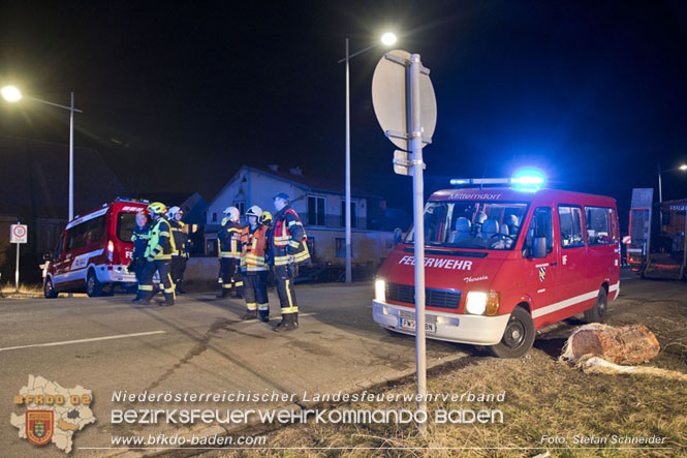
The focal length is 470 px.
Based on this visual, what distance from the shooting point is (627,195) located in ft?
138

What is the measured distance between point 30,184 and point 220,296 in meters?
27.1

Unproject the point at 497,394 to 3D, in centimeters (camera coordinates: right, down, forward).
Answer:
(148, 158, 448)

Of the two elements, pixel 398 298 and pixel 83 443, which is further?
pixel 398 298

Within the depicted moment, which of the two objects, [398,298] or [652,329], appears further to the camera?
[652,329]

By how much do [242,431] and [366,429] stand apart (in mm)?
998

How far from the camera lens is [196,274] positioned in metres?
20.4

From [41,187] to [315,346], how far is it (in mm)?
32195

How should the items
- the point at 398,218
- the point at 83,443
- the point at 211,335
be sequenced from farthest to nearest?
1. the point at 398,218
2. the point at 211,335
3. the point at 83,443

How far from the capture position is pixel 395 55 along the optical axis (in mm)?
3432

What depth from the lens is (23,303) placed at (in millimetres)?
10016

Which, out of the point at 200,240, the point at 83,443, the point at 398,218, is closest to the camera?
the point at 83,443

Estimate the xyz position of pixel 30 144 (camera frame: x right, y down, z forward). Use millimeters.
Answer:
(-22834, -6179, 34094)

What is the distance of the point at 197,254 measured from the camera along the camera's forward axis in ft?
110

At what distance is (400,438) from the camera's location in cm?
336

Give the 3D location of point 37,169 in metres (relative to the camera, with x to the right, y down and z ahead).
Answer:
(-21.20, -4.15, 32.41)

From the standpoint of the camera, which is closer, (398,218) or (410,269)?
(410,269)

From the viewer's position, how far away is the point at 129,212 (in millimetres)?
12375

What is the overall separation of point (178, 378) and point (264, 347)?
1505 millimetres

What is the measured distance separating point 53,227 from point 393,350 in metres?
30.1

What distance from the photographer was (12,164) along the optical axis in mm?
31609

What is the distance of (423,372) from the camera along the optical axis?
11.1 ft

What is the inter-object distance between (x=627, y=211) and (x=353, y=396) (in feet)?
151
